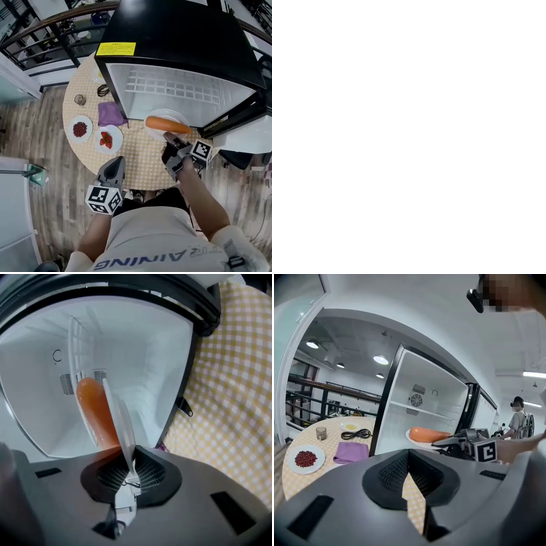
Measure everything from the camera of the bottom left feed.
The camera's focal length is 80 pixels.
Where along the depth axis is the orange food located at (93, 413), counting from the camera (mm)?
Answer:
The camera is 87 mm from the orange food located at (93, 413).
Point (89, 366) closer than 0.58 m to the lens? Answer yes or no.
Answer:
yes
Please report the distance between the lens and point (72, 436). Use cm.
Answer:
It's roughly 25.3 cm from the lens.
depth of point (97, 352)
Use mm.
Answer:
Roughly 218 mm from the viewpoint.
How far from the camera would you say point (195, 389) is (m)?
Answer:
About 0.152 m.
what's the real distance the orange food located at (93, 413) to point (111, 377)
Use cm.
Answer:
23.7 cm
